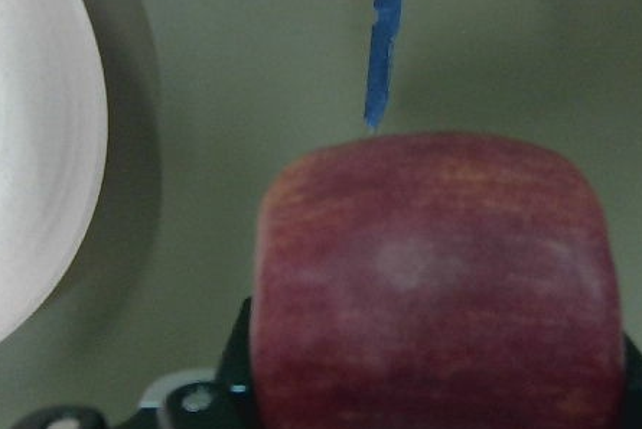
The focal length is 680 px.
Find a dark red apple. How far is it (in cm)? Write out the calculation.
Pixel: (439, 341)
Edge pixels: (251, 328), (619, 322)
Size in the image = √((619 - 251)² + (328 - 322)²) = 368 px
Physical size ≈ 6.9 cm
Depth = focal length · physical size / size in the image = 680 · 6.9 / 368 = 12.8 cm
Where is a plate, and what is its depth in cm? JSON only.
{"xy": [3, 100], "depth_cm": 22.2}
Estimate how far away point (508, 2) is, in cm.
23.8
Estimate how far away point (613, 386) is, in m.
0.12
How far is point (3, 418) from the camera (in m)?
0.26
